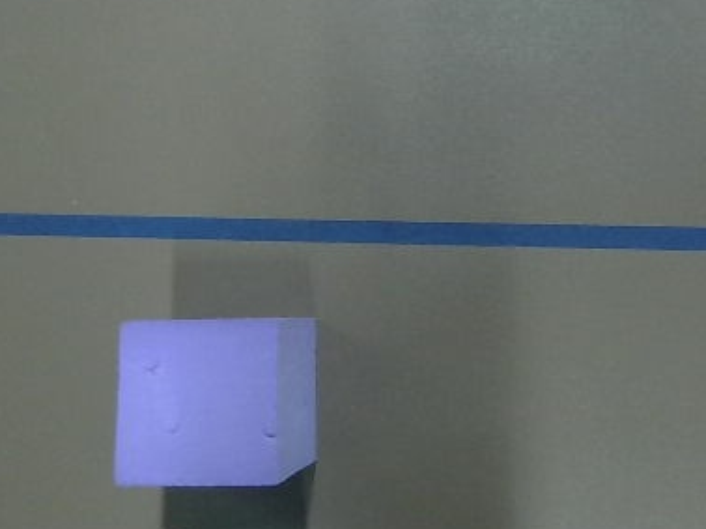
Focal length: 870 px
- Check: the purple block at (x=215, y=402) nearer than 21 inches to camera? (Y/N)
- Y
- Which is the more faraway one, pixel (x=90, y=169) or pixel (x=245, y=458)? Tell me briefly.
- Pixel (x=90, y=169), by depth.
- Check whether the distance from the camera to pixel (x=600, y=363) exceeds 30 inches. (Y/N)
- N
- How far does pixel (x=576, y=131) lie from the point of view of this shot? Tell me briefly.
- The depth is 14.4 inches.
